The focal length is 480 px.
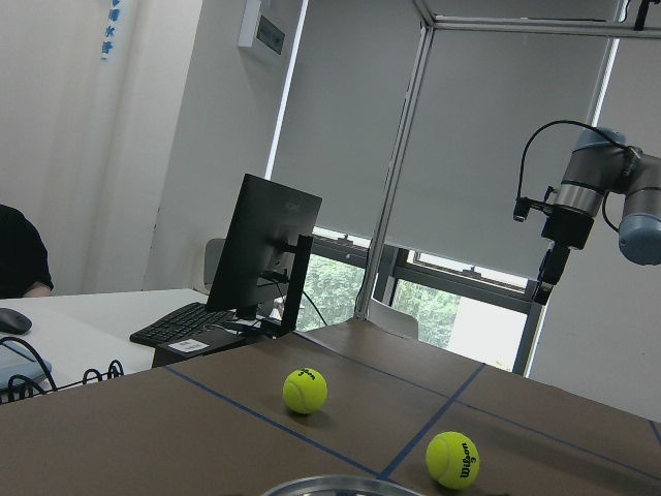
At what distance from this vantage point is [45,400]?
0.598 metres

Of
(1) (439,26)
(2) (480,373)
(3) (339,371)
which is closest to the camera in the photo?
(3) (339,371)

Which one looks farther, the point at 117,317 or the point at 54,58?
the point at 54,58

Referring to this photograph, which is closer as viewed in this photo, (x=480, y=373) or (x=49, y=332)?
(x=49, y=332)

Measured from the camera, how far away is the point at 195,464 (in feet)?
1.777

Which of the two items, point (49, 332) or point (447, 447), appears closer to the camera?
point (447, 447)

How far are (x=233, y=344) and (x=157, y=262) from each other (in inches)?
56.53

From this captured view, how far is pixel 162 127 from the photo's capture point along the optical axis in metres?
2.303

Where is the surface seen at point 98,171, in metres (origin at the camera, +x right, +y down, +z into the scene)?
(-1.171, -0.398, 2.418)

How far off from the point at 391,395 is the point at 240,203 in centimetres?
51.2

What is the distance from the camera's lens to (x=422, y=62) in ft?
4.674

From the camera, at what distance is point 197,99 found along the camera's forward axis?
2.371 meters

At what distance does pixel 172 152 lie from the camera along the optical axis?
7.574 ft

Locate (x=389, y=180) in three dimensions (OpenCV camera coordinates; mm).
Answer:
(178, -209, 1443)

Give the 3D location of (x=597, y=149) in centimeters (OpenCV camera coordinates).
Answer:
(45.8, -17.3, 82.3)

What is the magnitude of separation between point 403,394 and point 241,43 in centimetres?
221.6

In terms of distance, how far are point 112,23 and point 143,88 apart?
1.109 feet

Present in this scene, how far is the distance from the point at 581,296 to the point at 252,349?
1.898 m

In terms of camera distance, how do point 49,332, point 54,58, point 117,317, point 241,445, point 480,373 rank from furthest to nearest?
point 54,58, point 117,317, point 480,373, point 49,332, point 241,445

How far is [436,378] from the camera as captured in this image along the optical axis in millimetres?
1075

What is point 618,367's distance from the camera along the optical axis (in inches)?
86.93

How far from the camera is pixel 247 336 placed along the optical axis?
48.68 inches

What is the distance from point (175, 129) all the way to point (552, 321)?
2044 mm
